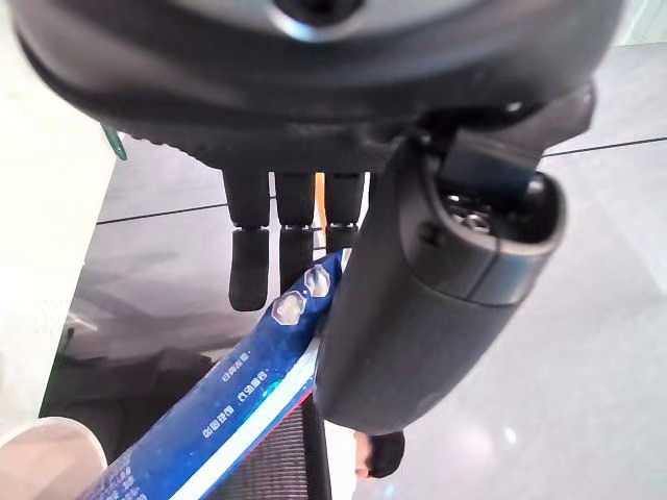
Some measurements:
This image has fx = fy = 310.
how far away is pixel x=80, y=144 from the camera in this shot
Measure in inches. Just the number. 13.6
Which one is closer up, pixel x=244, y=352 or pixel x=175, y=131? pixel x=175, y=131
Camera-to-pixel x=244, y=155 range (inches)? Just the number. 2.8
